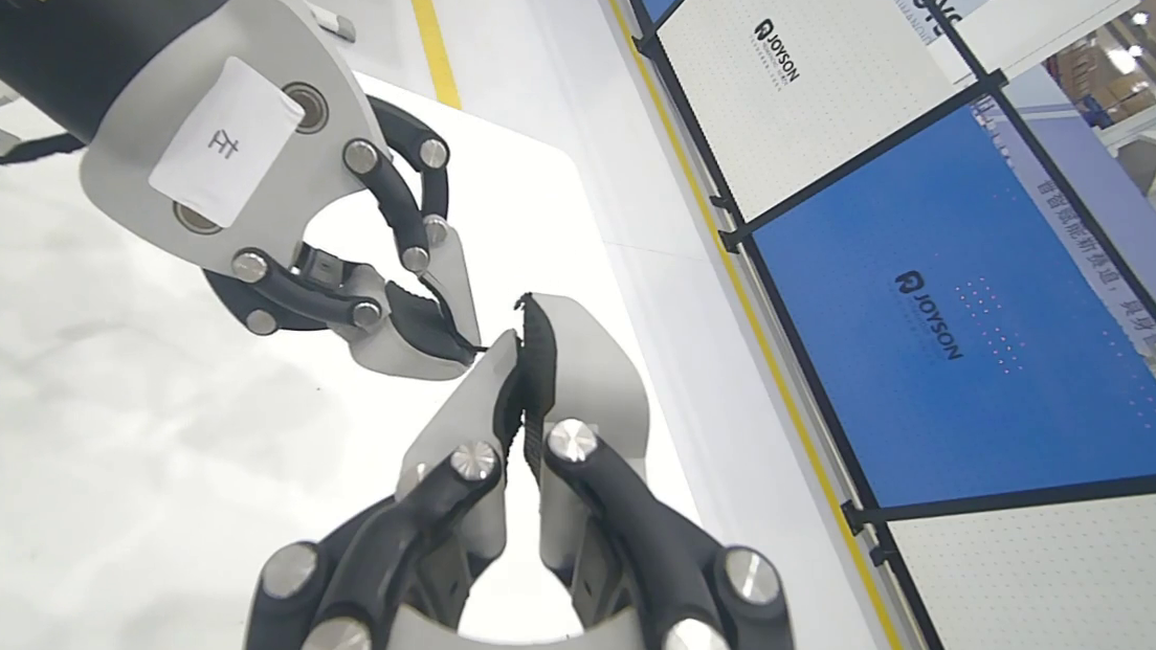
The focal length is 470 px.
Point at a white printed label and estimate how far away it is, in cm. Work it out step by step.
Location: (234, 136)
Endpoints: (186, 205), (269, 82)
Apparent size = sqrt((269 - 186)^2 + (205 - 82)^2) = 148 px
Real size ≈ 4.0 cm
Distance from the camera = focal length * real size / apparent size = 470 * 4.0 / 148 = 12.7 cm
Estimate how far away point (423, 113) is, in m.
0.480
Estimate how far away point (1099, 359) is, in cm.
130.1
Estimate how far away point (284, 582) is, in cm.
6.6
